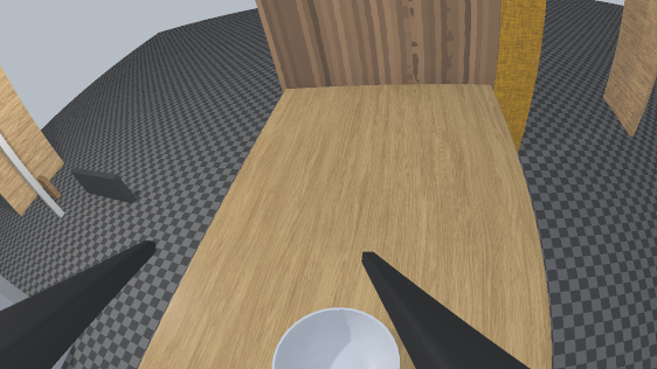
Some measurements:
[request] I'm the arm. In my wrist camera, how far is the bowl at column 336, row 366 above or below where I'm pointing? Answer in a sentence.
[reply] The gripper's vertical error to the bowl, expressed in its own frame, is 241 millimetres down.
[request] offset fingertips→point column 182, row 336, gripper frame, all three axes
Answer in a sentence.
[reply] Reaching point column 182, row 336 means the fingers travel 144 millimetres left, 261 millimetres down and 251 millimetres forward.
[request] To aim straight at point column 290, row 319, how far up or down in the gripper frame should the gripper travel? Answer in a sentence.
[reply] To bring the jaws onto point column 290, row 319 vertically in the wrist view, the gripper should travel 213 millimetres down.
